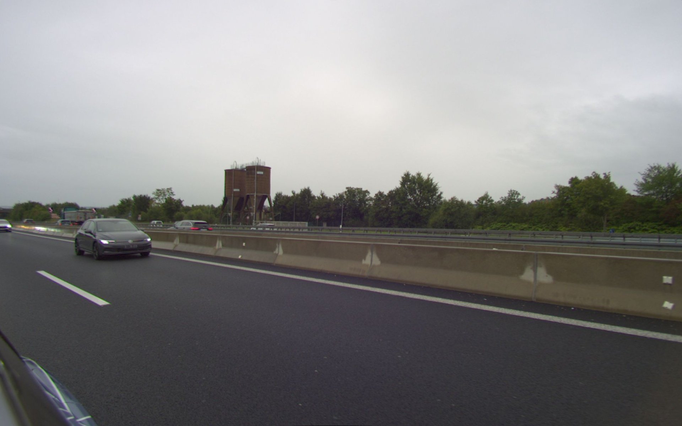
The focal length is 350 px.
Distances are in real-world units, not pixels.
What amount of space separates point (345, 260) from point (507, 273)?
3828 mm

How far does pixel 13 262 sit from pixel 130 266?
4.95 m

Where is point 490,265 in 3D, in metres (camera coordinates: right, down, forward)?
(2.90, 0.97, 6.65)

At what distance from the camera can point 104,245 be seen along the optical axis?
13439mm

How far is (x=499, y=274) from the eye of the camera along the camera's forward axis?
6.49 metres

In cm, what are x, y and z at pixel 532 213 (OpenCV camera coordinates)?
(3863, 26, 6961)

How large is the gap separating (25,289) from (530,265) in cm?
1011

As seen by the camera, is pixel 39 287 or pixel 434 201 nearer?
pixel 39 287

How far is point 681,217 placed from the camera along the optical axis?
49.6m

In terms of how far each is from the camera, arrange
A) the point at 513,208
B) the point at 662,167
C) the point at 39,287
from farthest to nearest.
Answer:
the point at 513,208 > the point at 662,167 > the point at 39,287

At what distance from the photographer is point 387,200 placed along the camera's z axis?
245ft

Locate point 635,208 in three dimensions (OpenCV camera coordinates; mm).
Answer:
(46512, -496, 55036)

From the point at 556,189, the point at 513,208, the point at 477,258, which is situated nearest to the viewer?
the point at 477,258

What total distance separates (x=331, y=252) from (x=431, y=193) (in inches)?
2427

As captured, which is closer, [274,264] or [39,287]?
[39,287]

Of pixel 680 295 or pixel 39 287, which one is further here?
pixel 39 287

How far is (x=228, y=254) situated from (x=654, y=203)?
6505 cm

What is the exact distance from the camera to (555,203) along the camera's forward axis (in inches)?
2632

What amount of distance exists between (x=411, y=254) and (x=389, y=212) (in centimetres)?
6549

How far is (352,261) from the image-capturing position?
8.80m

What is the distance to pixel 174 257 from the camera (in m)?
13.3

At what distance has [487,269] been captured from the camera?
6.68 m

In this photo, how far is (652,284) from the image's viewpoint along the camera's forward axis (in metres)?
5.14
